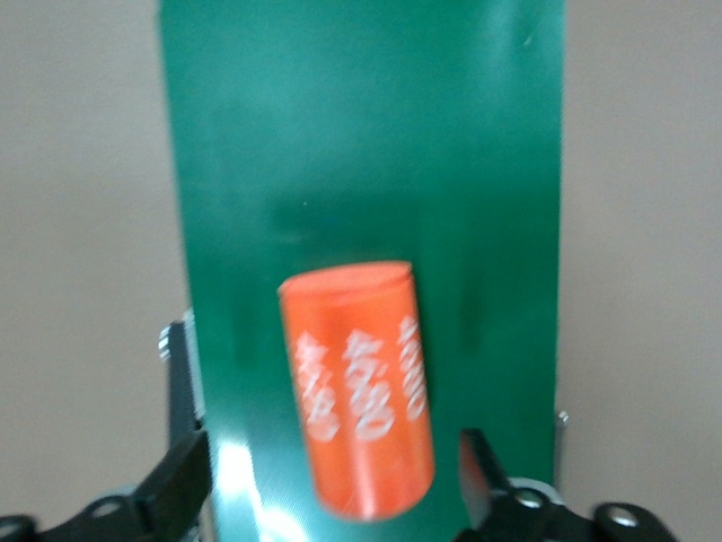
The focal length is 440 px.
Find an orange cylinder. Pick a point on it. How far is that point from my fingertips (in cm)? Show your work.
Where the fingertips would meet: pixel (337, 441), depth ~ 16.4 cm
Orange cylinder: pixel (361, 390), depth ~ 14.8 cm
Forward = object depth - fingertip depth = 14.8 - 16.4 = -1.6 cm
Right of the fingertips ~ 0.9 cm
Down from the fingertips ~ -2.3 cm
Straight-line distance = sqrt(forward**2 + right**2 + down**2) = sqrt((-1.6)**2 + 0.9**2 + (-2.3)**2) = 2.9 cm
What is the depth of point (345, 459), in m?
0.15
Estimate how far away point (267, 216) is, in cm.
16.9
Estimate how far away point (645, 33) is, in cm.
22.6
